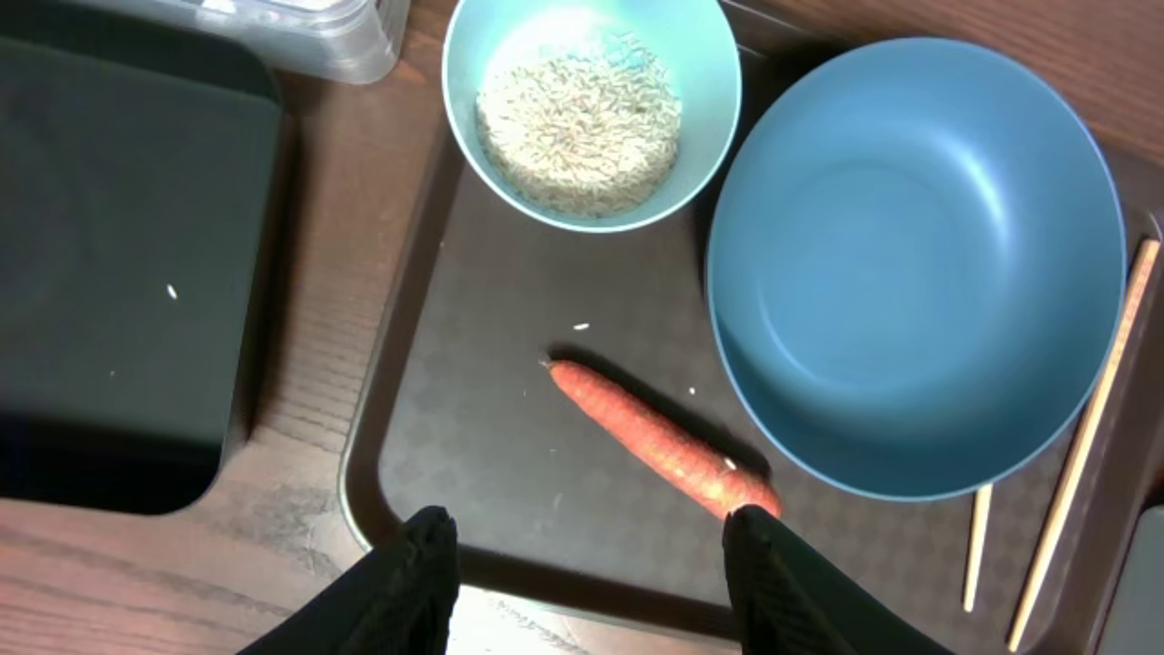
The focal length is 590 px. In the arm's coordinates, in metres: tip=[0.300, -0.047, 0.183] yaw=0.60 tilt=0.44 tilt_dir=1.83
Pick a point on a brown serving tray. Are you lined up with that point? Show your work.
Brown serving tray: pixel (588, 539)
Spot straight below the gripper: (521, 382)
Offset right in the picture ≈ 0.034 m
Offset up in the picture ≈ -0.078 m
Picture right, in the arm's axes = (cos(yaw), sin(yaw)) = (cos(0.60), sin(0.60)) = (0.825, 0.565)
Picture up, in the arm's axes = (-sin(yaw), cos(yaw)) = (-0.565, 0.825)
Move = offset right * picture right + offset up * picture up = 0.034 * (0.825, 0.565) + (-0.078) * (-0.565, 0.825) = (0.072, -0.045) m
Target = tip + move = (0.300, -0.047) + (0.072, -0.045) = (0.372, -0.092) m
Distance to move = sqrt(0.072^2 + (-0.045)^2) = 0.085 m
Lined up (within 0.02 m)? 0.085 >= 0.02, so no
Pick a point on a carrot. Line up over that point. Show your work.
Carrot: pixel (724, 488)
Spot straight below the gripper: (521, 382)
Offset right in the picture ≈ 0.091 m
Offset up in the picture ≈ -0.045 m
Picture right, in the arm's axes = (cos(yaw), sin(yaw)) = (cos(0.60), sin(0.60)) = (0.825, 0.565)
Picture up, in the arm's axes = (-sin(yaw), cos(yaw)) = (-0.565, 0.825)
Move = offset right * picture right + offset up * picture up = 0.091 * (0.825, 0.565) + (-0.045) * (-0.565, 0.825) = (0.100, 0.014) m
Target = tip + move = (0.300, -0.047) + (0.100, 0.014) = (0.400, -0.033) m
Distance to move = sqrt(0.100^2 + 0.014^2) = 0.101 m
Already lined up (within 0.02 m)? 0.101 >= 0.02, so no
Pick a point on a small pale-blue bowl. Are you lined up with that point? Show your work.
Small pale-blue bowl: pixel (673, 39)
Spot straight below the gripper: (521, 382)
Offset right in the picture ≈ 0.064 m
Offset up in the picture ≈ 0.155 m
Picture right, in the arm's axes = (cos(yaw), sin(yaw)) = (cos(0.60), sin(0.60)) = (0.825, 0.565)
Picture up, in the arm's axes = (-sin(yaw), cos(yaw)) = (-0.565, 0.825)
Move = offset right * picture right + offset up * picture up = 0.064 * (0.825, 0.565) + 0.155 * (-0.565, 0.825) = (-0.035, 0.164) m
Target = tip + move = (0.300, -0.047) + (-0.035, 0.164) = (0.265, 0.117) m
Distance to move = sqrt((-0.035)^2 + 0.164^2) = 0.168 m
Lined up (within 0.02 m)? 0.168 >= 0.02, so no
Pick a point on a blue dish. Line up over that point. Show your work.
Blue dish: pixel (919, 257)
Spot straight below the gripper: (521, 382)
Offset right in the picture ≈ 0.203 m
Offset up in the picture ≈ 0.065 m
Picture right, in the arm's axes = (cos(yaw), sin(yaw)) = (cos(0.60), sin(0.60)) = (0.825, 0.565)
Picture up, in the arm's axes = (-sin(yaw), cos(yaw)) = (-0.565, 0.825)
Move = offset right * picture right + offset up * picture up = 0.203 * (0.825, 0.565) + 0.065 * (-0.565, 0.825) = (0.131, 0.168) m
Target = tip + move = (0.300, -0.047) + (0.131, 0.168) = (0.431, 0.121) m
Distance to move = sqrt(0.131^2 + 0.168^2) = 0.213 m
Already lined up (within 0.02 m)? 0.213 >= 0.02, so no
